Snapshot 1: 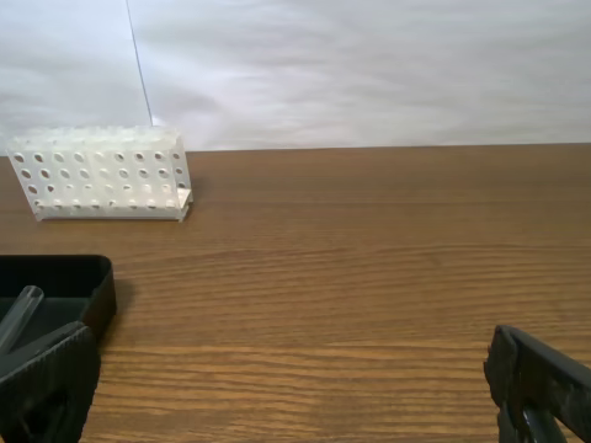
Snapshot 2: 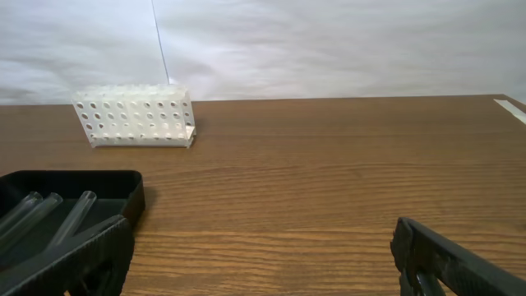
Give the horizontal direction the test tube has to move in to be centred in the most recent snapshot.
Right.

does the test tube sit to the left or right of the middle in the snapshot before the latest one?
Left.

